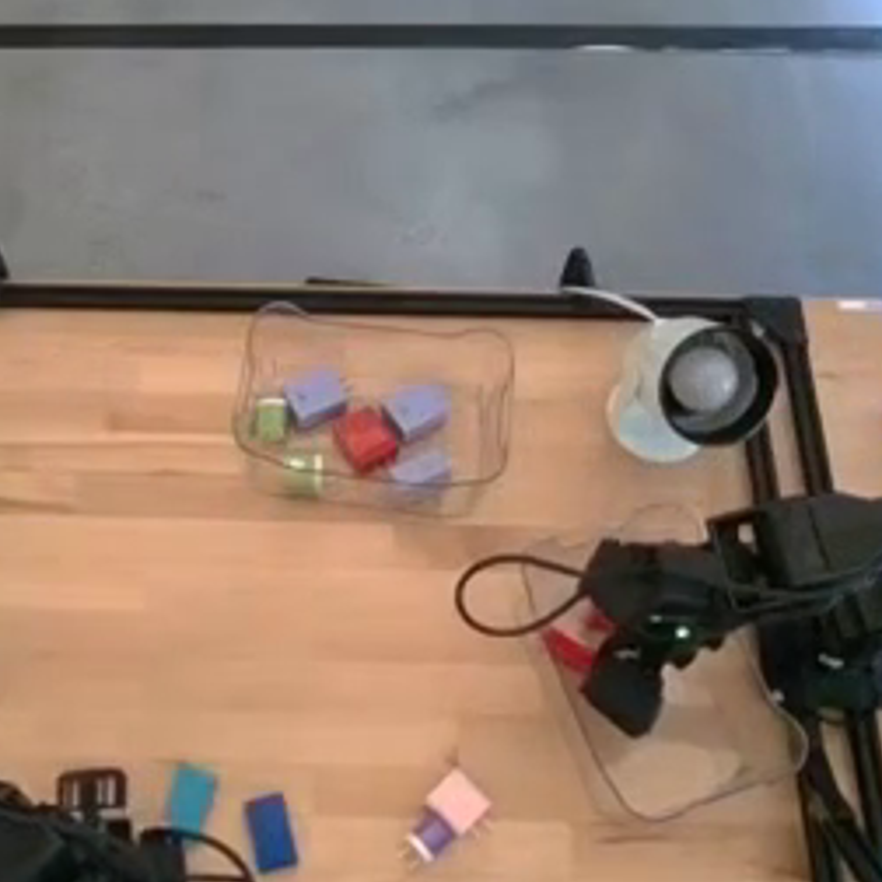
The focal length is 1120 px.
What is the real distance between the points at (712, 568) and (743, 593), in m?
0.027
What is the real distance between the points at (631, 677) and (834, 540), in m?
0.194
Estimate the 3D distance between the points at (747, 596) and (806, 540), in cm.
5.6
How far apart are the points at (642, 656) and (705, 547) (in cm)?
12.5
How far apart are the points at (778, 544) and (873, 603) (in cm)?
18.0
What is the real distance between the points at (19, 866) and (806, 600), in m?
0.555
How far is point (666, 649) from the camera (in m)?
0.889
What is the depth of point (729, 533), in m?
0.800
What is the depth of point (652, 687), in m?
0.877
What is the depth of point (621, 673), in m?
0.872
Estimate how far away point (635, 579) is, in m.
0.801
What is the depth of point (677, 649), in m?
0.884
